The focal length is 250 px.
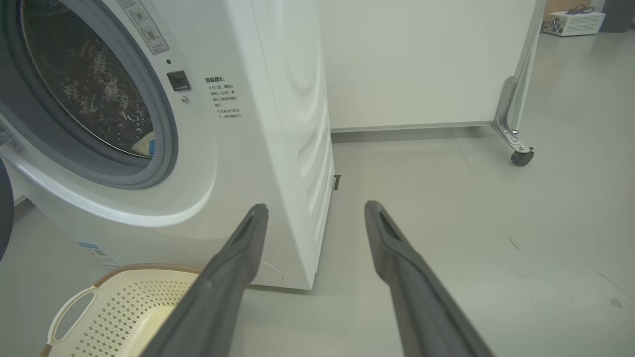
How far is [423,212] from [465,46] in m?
0.529

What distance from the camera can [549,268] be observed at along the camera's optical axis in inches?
20.16

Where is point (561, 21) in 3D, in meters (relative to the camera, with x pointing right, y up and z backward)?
(1.755, 1.141, -1.657)

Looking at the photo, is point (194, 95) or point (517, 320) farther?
point (517, 320)

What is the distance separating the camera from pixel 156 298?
0.535 m

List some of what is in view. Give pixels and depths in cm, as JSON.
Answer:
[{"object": "caster", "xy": [518, 155], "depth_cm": 76.3}, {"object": "white wheeled panel", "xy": [422, 64], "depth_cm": 77.7}, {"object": "basket", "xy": [124, 303], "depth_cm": 50.7}]

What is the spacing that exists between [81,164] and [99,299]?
10.62 inches

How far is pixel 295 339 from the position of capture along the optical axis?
0.470 metres

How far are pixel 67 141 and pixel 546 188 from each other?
1150 millimetres

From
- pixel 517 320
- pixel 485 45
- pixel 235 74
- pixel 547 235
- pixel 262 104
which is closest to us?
pixel 235 74

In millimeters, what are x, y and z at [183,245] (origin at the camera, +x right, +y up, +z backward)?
(-264, -131, -480)

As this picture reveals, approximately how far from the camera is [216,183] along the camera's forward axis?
352mm

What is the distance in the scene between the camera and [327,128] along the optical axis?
2.176ft

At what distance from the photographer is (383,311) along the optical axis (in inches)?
19.27

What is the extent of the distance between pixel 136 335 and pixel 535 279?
844mm

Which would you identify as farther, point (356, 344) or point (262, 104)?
point (356, 344)

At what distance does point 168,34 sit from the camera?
24.9cm

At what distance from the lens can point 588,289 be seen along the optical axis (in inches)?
18.32
